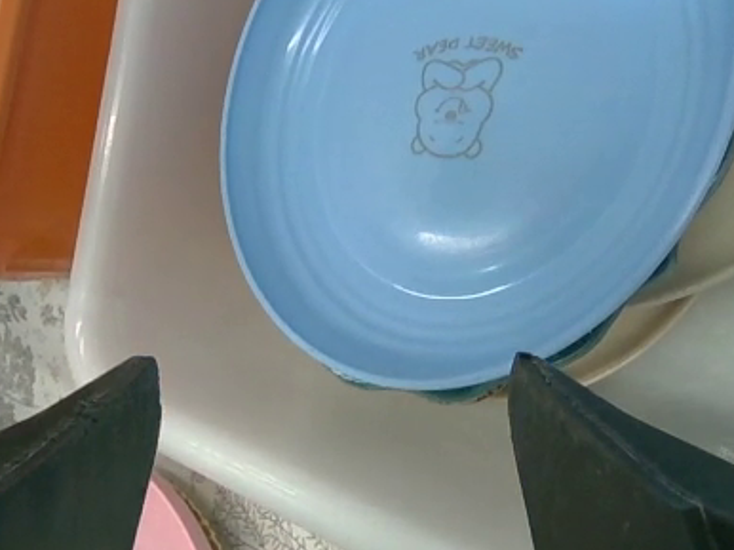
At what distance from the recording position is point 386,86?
0.28 metres

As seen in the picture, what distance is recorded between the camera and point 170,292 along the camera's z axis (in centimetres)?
34.9

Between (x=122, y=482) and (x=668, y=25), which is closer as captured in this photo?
(x=122, y=482)

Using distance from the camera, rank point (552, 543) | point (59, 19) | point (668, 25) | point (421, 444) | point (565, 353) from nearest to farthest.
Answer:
point (552, 543) → point (668, 25) → point (565, 353) → point (421, 444) → point (59, 19)

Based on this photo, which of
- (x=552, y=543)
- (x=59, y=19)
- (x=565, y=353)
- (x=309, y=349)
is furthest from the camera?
(x=59, y=19)

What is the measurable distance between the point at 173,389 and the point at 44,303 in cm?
29.8

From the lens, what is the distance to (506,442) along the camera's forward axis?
309mm

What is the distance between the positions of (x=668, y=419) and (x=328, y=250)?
151mm

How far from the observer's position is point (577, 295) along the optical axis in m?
0.21

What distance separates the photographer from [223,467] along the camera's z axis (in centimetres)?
26.7

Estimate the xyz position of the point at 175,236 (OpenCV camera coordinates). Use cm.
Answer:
(-8.9, -1.8, 34.6)

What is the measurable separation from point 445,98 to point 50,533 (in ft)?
0.68

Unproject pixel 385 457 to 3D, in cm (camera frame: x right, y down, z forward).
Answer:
(0.6, 6.6, 27.2)

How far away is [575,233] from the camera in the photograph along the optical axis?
0.723ft

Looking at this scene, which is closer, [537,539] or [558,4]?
[537,539]

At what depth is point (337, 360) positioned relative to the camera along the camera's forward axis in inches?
10.09

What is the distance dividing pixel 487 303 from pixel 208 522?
284 millimetres

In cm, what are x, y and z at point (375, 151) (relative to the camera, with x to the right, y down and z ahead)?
(0.3, -4.6, 28.1)

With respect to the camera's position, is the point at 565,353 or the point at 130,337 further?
the point at 130,337

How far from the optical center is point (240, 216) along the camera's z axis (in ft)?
0.98

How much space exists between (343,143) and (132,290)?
0.395 ft

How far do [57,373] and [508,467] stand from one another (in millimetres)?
381

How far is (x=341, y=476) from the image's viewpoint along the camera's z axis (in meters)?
0.25
